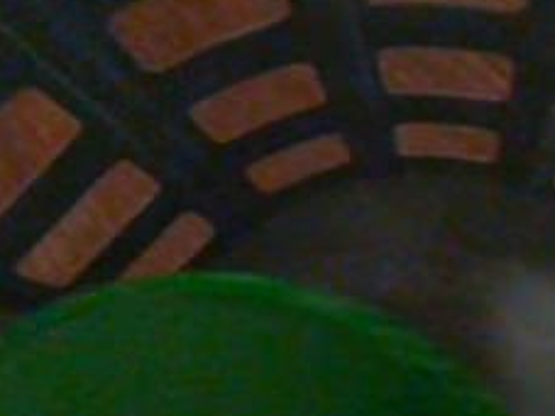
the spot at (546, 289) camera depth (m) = 0.137
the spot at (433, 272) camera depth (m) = 0.142
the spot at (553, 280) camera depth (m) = 0.137
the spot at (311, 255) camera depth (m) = 0.147
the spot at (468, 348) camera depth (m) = 0.139
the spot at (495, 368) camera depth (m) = 0.138
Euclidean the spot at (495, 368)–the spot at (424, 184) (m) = 0.036
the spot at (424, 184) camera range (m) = 0.146
